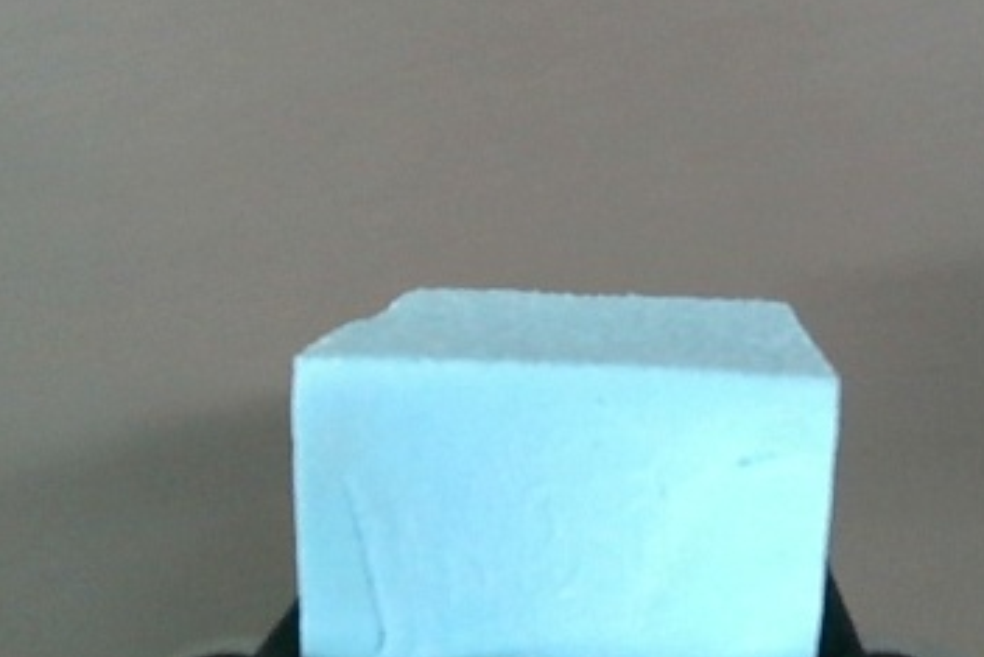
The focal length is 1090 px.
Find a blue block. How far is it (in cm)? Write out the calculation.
Pixel: (568, 493)
Endpoints: (300, 584), (823, 584)
Apparent span = 823 - 300 = 523 px
Actual span ~ 5.8 cm
Distance = focal length * actual span / apparent span = 1090 * 5.8 / 523 = 12.1 cm
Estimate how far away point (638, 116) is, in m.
0.33
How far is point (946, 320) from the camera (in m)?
0.34
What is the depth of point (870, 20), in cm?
32.8
